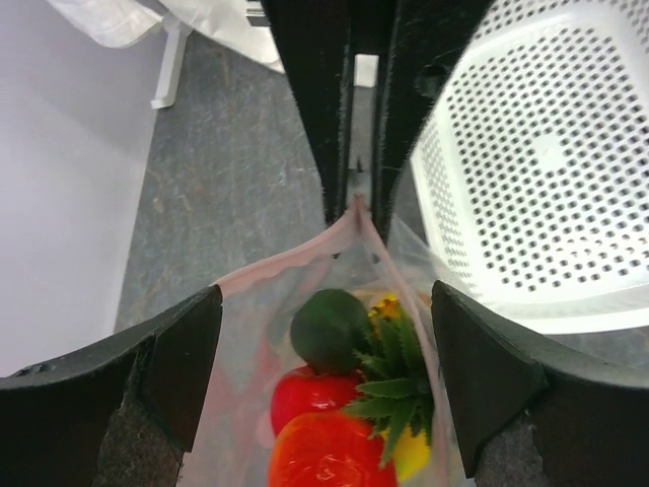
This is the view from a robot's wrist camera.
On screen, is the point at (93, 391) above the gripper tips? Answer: No.
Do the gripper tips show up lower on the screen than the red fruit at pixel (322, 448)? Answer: No.
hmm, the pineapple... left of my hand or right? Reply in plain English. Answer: Confirmed: right.
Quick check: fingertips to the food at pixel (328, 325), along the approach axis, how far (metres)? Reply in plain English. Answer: 0.046 m ahead.
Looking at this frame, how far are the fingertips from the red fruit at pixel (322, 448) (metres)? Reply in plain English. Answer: Looks like 0.118 m.
